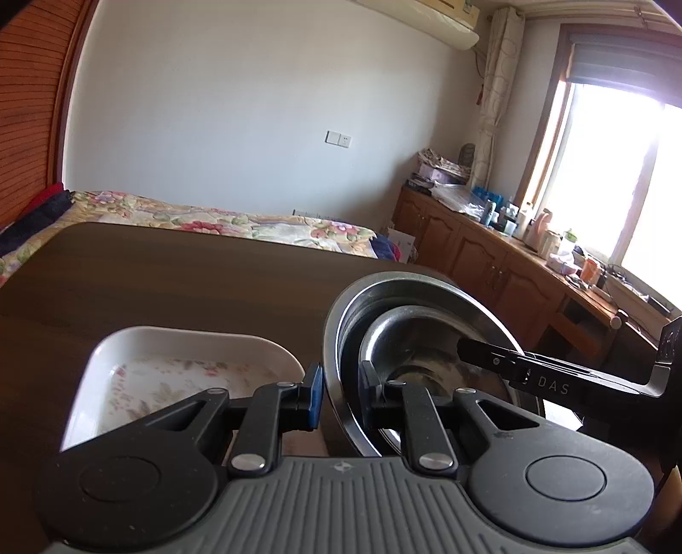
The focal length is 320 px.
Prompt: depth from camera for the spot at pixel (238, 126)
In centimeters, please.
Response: 155.2 cm

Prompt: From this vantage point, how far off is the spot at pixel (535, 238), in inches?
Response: 50.8 in

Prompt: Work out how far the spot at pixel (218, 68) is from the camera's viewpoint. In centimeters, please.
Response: 131.7 cm

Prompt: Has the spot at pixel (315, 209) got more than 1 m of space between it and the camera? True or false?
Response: true

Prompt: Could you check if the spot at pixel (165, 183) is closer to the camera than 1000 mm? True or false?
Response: false

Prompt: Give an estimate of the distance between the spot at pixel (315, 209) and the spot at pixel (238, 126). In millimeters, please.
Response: 732 mm

